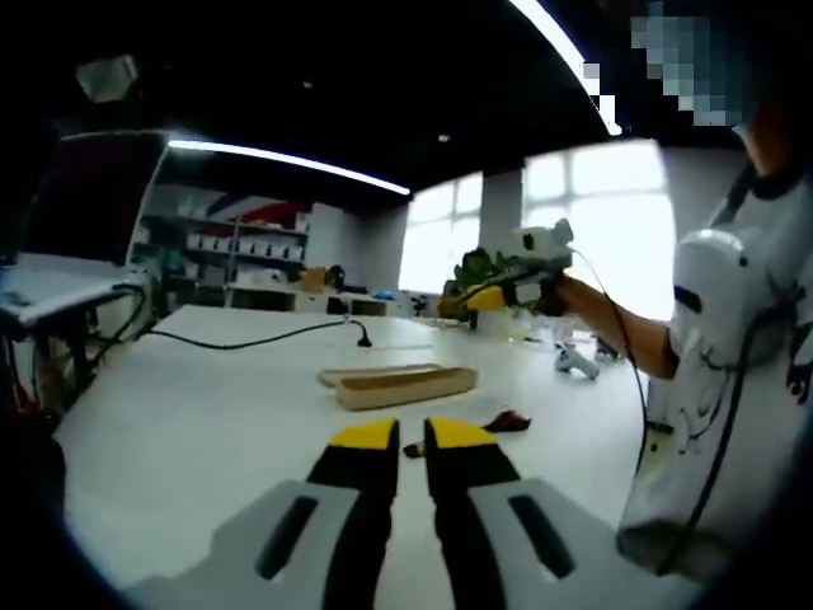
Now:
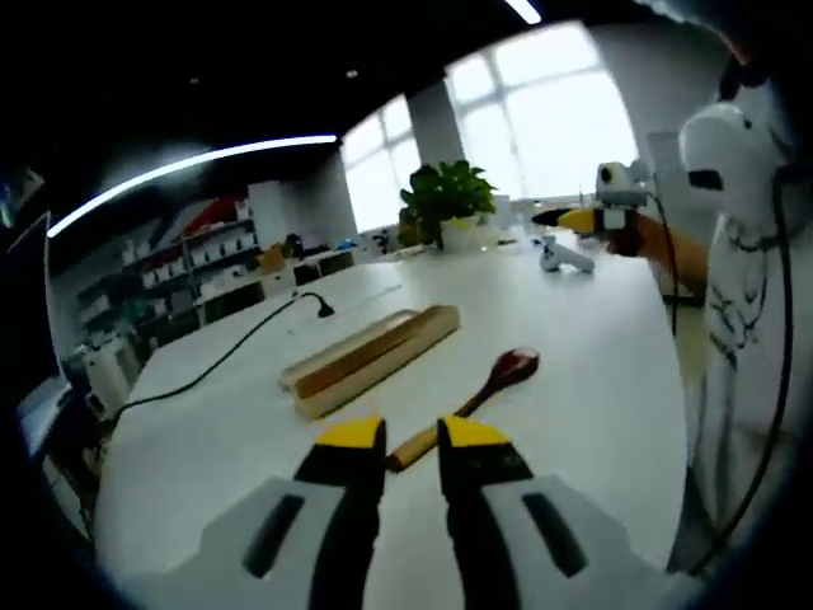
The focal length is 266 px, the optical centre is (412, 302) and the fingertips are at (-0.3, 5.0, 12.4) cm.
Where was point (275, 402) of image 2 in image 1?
[312, 390]
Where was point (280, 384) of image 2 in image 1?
[319, 378]
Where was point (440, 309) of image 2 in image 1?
[462, 370]
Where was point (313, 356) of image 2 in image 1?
[350, 370]
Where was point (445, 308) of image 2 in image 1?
[467, 370]
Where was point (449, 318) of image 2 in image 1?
[467, 378]
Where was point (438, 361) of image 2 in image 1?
[452, 405]
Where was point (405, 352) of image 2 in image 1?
[428, 391]
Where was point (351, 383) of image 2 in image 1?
[385, 395]
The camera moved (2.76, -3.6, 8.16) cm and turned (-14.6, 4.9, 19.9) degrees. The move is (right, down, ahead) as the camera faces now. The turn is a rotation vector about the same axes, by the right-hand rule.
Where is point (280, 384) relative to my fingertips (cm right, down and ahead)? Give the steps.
Match in image 1: (319, 378)
Lens distortion: large, but it mostly cancels out here
With the camera's turn undone = (319, 378) rotated by (14.6, -4.9, -19.9) degrees = (318, 341)
Shift in y = 341 − 384 = -43 px
Pixels from centre = 341 − 302 = 39 px
Depth = (focal length × move down − pixels from centre × move ahead) ÷ shift = (266 × (-3.6) − 39 × 8.16) ÷ (-43) = (-957.6 − 318.24) ÷ (-43) = -1275.84 ÷ (-43) = 29.7 cm
Right of the camera ≈ -16.8 cm
Down from the camera ≈ 10.5 cm
Offset = (right, down, depth) − fingertips = (-16.8, 10.5, 29.7) − (-0.3, 5.0, 12.4) = (-16.5, 5.5, 17.3) cm
Would closing now pinch that exact spot? no
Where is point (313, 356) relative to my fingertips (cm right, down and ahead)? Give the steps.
Match in image 1: (350, 370)
Lens distortion: small
With the camera's turn undone = (350, 370) rotated by (14.6, -4.9, -19.9) degrees = (344, 323)
Shift in y = 323 − 356 = -33 px
Pixels from centre = 323 − 302 = 21 px
Depth = (focal length × move down − pixels from centre × move ahead) ÷ shift = (266 × (-3.6) − 21 × 8.16) ÷ (-33) = (-957.6 − 171.36) ÷ (-33) = -1128.96 ÷ (-33) = 34.2 cm
Right of the camera ≈ -13.7 cm
Down from the camera ≈ 7.4 cm
Offset = (right, down, depth) − fingertips = (-13.7, 7.4, 34.2) − (-0.3, 5.0, 12.4) = (-13.4, 2.4, 21.8) cm
Would closing now pinch that exact spot? no
